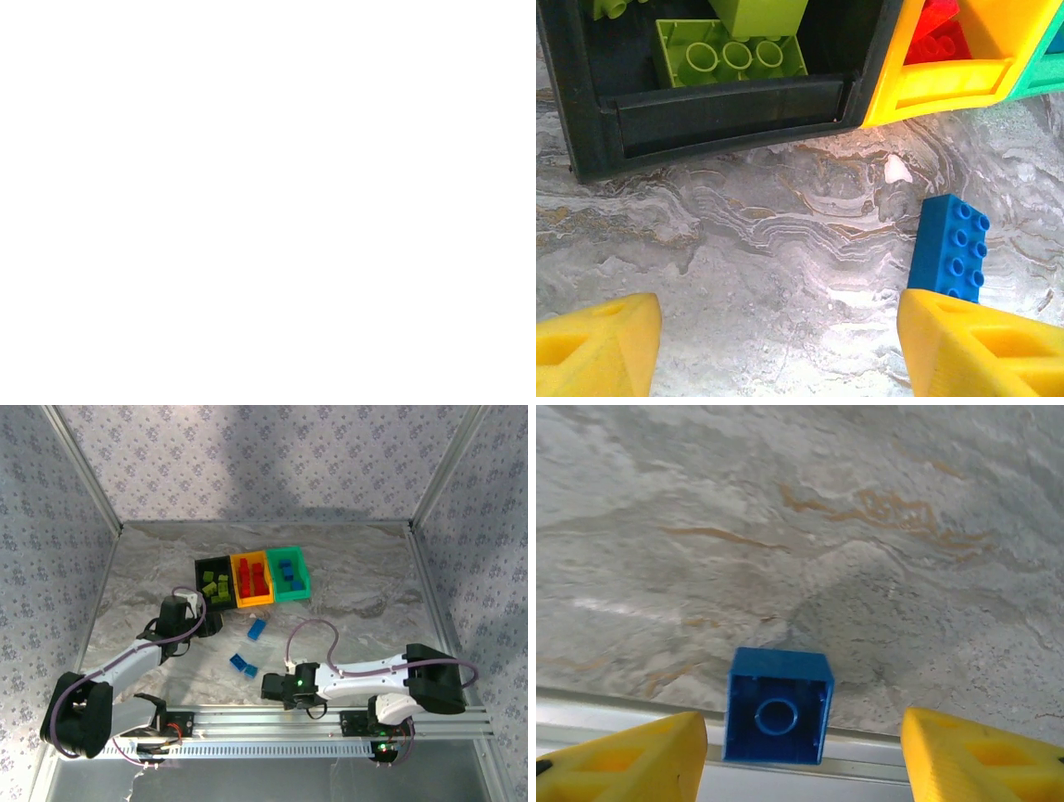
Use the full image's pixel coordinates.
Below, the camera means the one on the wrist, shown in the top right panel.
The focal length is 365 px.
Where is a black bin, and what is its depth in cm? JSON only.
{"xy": [731, 118], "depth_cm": 12.7}
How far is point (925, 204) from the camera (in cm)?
21.6
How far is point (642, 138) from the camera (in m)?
0.115
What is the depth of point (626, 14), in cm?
16.1
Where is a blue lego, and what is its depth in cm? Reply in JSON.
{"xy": [950, 247], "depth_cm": 19.2}
